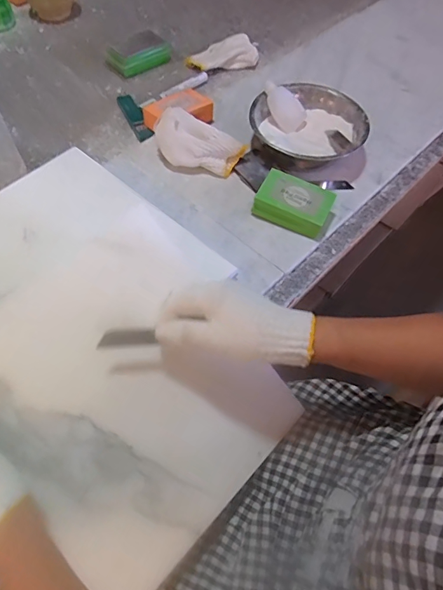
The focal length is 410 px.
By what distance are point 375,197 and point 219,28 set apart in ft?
1.555

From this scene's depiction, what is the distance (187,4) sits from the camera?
2.844 feet

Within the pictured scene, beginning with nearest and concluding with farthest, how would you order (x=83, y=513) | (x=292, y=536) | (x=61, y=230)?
(x=83, y=513), (x=292, y=536), (x=61, y=230)

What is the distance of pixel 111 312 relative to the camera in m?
0.410

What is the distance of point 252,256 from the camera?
0.528m

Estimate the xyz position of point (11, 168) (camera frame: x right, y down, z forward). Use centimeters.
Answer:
(-28.3, -16.8, 53.6)

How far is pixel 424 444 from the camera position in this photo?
24.1 centimetres

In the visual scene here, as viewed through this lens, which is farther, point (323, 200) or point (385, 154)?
point (385, 154)

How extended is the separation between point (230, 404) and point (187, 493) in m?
0.100

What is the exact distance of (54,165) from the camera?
0.547 meters

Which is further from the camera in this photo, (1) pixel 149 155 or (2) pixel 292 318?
(1) pixel 149 155

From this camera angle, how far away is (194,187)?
1.903ft

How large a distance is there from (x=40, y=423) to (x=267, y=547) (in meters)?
0.256

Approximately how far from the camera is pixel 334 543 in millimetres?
346

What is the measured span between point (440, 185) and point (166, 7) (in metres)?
1.088

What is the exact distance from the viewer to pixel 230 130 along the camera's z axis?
0.678m

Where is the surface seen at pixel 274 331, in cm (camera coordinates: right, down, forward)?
(4.5, 3.3, 36.2)

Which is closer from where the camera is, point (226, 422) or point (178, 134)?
point (226, 422)

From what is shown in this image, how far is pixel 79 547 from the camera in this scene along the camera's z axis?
35.3cm

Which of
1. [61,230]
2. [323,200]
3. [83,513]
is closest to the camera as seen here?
[83,513]

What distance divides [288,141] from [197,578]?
56.5 centimetres

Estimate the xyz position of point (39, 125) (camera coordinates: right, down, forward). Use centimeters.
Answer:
(-29.3, -26.9, 64.5)

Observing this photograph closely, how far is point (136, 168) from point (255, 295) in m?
0.306
